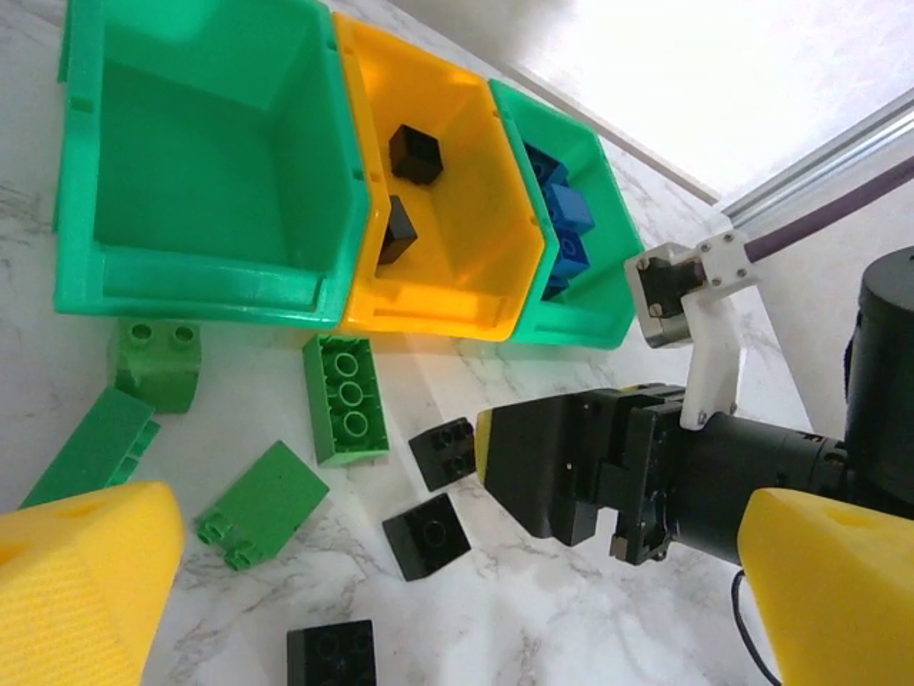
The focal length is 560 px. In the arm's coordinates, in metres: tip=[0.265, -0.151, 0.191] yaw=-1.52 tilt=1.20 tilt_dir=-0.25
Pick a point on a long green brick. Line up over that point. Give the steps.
Long green brick: at (100, 456)
Spot straight below the gripper: (180, 616)
Gap right in the picture ≈ -0.047 m
Gap up in the picture ≈ 0.044 m
Picture right, in the arm's axes = (cos(yaw), sin(yaw)) = (cos(-1.52), sin(-1.52)) = (0.051, -0.999)
Picture up, in the arm's axes = (-sin(yaw), cos(yaw)) = (0.999, 0.051)
Move = gap right × picture right + gap up × picture up = -0.047 × (0.051, -0.999) + 0.044 × (0.999, 0.051) = (0.042, 0.049) m
New position = tip + move = (0.265, -0.151) + (0.042, 0.049) = (0.307, -0.102) m
Distance to move = √(0.042² + 0.049²) = 0.065 m
Lined up before the move (within 0.02 m)? 0.065 ≥ 0.02, so no
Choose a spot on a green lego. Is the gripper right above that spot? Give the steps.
Green lego: at (344, 396)
Spot straight below the gripper: (180, 616)
Gap right in the picture ≈ 0.051 m
Gap up in the picture ≈ 0.108 m
Picture right, in the arm's axes = (cos(yaw), sin(yaw)) = (cos(-1.52), sin(-1.52)) = (0.051, -0.999)
Picture up, in the arm's axes = (-sin(yaw), cos(yaw)) = (0.999, 0.051)
Move = gap right × picture right + gap up × picture up = 0.051 × (0.051, -0.999) + 0.108 × (0.999, 0.051) = (0.110, -0.045) m
New position = tip + move = (0.265, -0.151) + (0.110, -0.045) = (0.375, -0.196) m
Distance to move = √(0.110² + (-0.045)²) = 0.119 m
Lined up (within 0.02 m)? 0.119 ≥ 0.02, so no
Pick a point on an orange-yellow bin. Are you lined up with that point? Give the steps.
Orange-yellow bin: at (397, 92)
Spot straight below the gripper: (180, 616)
Gap right in the picture ≈ 0.040 m
Gap up in the picture ≈ 0.313 m
Picture right, in the arm's axes = (cos(yaw), sin(yaw)) = (cos(-1.52), sin(-1.52)) = (0.051, -0.999)
Picture up, in the arm's axes = (-sin(yaw), cos(yaw)) = (0.999, 0.051)
Move = gap right × picture right + gap up × picture up = 0.040 × (0.051, -0.999) + 0.313 × (0.999, 0.051) = (0.315, -0.024) m
New position = tip + move = (0.265, -0.151) + (0.315, -0.024) = (0.580, -0.175) m
Distance to move = √(0.315² + (-0.024)²) = 0.316 m
Lined up (within 0.02 m)? 0.316 ≥ 0.02, so no
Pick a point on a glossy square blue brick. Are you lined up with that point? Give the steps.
Glossy square blue brick: at (569, 213)
Spot straight below the gripper: (180, 616)
Gap right in the picture ≈ 0.177 m
Gap up in the picture ≈ 0.271 m
Picture right, in the arm's axes = (cos(yaw), sin(yaw)) = (cos(-1.52), sin(-1.52)) = (0.051, -0.999)
Picture up, in the arm's axes = (-sin(yaw), cos(yaw)) = (0.999, 0.051)
Move = gap right × picture right + gap up × picture up = 0.177 × (0.051, -0.999) + 0.271 × (0.999, 0.051) = (0.280, -0.163) m
New position = tip + move = (0.265, -0.151) + (0.280, -0.163) = (0.545, -0.314) m
Distance to move = √(0.280² + (-0.163)²) = 0.324 m
Lined up (within 0.02 m)? 0.324 ≥ 0.02, so no
